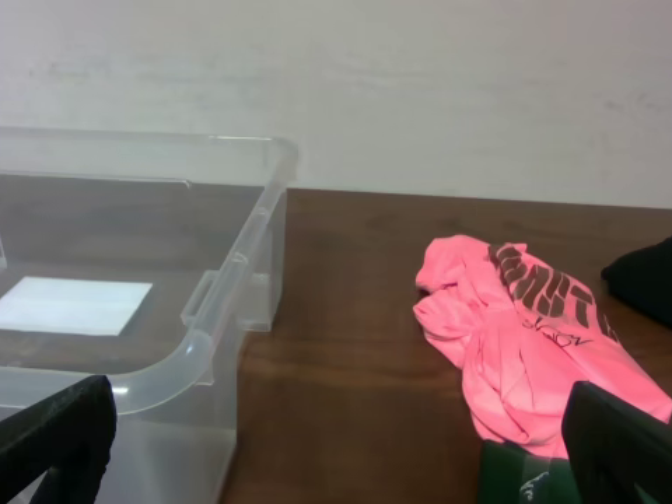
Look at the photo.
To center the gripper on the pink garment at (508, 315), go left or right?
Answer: Right, judging by the image.
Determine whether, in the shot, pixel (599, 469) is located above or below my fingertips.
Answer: Pixel (599, 469) appears below the fingertips in the shot.
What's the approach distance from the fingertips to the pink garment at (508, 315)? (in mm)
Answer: 208 mm ahead.
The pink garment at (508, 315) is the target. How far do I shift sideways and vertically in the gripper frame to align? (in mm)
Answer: Go 122 mm to the right and 108 mm down.
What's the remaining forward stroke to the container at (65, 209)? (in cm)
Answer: Something like 31.3 cm.
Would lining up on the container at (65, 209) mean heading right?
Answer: No
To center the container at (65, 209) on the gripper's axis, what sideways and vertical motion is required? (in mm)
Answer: In the end effector's frame, pointing the fingers straight at the container at (65, 209) calls for a shift of 250 mm to the left and 65 mm down.
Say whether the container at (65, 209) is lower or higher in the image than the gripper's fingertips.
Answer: The container at (65, 209) is higher in the image.
